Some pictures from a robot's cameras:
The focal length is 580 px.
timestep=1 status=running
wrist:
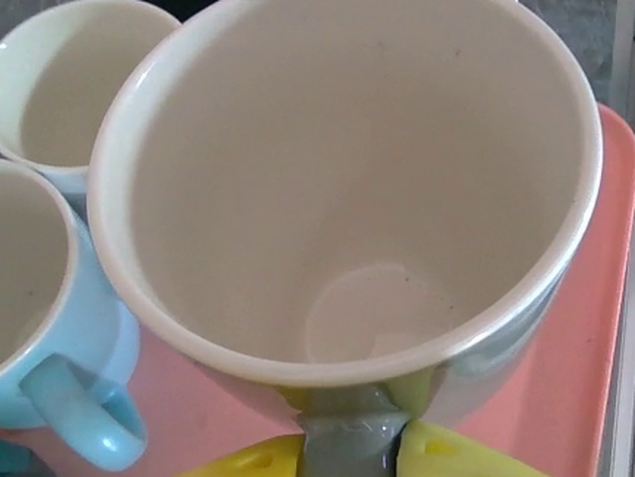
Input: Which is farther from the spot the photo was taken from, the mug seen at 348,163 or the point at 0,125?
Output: The point at 0,125.
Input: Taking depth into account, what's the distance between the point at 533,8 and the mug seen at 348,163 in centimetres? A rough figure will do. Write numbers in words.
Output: Twenty-nine centimetres.
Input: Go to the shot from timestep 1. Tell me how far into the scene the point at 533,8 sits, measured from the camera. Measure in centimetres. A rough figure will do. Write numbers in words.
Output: Thirty-six centimetres.
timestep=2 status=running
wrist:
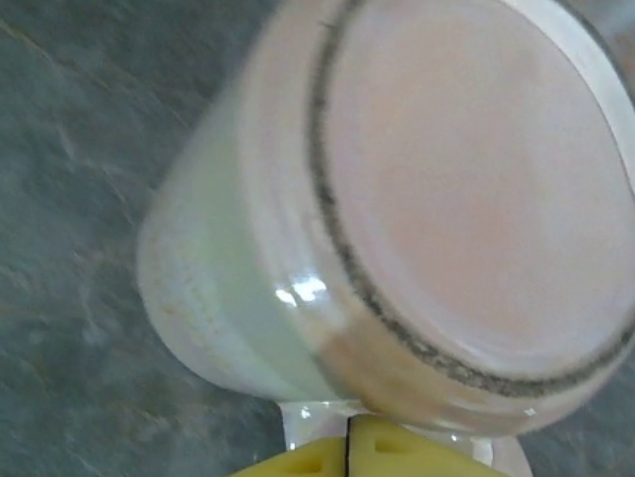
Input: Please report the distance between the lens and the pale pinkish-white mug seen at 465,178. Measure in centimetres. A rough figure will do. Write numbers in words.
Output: Eight centimetres.
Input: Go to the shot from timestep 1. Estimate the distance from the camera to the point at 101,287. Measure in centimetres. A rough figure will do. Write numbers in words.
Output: Twenty centimetres.
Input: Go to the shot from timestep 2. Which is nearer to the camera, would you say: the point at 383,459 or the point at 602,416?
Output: The point at 383,459.
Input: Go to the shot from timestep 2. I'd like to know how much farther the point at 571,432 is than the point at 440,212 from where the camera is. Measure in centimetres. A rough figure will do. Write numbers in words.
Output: Sixteen centimetres.
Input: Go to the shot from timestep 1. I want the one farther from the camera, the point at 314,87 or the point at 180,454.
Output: The point at 180,454.
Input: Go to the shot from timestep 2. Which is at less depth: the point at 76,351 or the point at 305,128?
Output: The point at 305,128.
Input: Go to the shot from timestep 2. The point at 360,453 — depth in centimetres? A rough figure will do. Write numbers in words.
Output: Eight centimetres.
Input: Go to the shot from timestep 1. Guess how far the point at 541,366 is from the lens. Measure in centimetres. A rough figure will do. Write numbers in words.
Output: Twenty-six centimetres.
